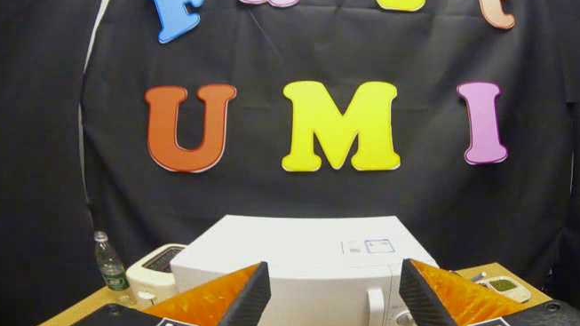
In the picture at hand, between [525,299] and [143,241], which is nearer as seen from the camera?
[525,299]

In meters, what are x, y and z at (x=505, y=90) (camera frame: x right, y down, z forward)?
(0.706, -0.265, 0.710)

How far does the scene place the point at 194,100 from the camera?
2.694 feet

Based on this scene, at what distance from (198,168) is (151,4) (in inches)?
27.92

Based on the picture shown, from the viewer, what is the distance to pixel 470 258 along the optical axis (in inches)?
29.53

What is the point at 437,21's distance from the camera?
737 mm

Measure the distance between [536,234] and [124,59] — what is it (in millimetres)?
1633

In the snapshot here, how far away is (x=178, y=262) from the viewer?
37.7 centimetres

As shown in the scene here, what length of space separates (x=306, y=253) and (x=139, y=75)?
81.5 cm

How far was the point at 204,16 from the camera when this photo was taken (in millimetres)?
809

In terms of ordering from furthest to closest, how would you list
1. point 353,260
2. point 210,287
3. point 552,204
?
1. point 552,204
2. point 353,260
3. point 210,287

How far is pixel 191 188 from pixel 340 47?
660 millimetres

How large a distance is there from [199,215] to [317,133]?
0.45 m

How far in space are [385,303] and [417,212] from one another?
49.0cm

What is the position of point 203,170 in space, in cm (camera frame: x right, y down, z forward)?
(-25.8, 3.0, 82.2)

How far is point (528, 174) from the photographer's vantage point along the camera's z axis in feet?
2.33

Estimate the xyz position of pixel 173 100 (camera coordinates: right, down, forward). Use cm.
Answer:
(-37.1, -20.9, 82.0)

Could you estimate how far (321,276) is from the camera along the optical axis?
35.4 centimetres

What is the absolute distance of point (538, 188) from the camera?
27.49 inches

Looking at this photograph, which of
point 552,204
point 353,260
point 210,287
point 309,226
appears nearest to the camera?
point 210,287

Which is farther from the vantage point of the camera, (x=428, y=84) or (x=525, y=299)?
(x=428, y=84)

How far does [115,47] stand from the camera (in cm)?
80.1

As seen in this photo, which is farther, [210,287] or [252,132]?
[252,132]
